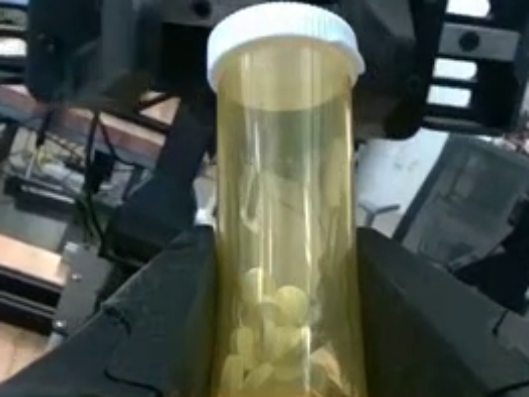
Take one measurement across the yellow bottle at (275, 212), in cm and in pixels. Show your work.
Physical size ≈ 2.1 cm
Edges: (217, 213), (352, 212)
Size in pixels = √((352 - 217)² + (213 - 212)²) = 135 px
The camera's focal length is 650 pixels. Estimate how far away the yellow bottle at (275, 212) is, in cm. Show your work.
Depth = focal length × physical size / size in pixels = 650 × 2.1 / 135 = 10.1 cm
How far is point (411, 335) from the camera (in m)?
0.075
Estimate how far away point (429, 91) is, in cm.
19.4
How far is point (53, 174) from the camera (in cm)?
269.5
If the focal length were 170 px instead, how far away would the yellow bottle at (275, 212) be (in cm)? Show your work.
Depth = focal length × physical size / size in pixels = 170 × 2.1 / 135 = 2.6 cm
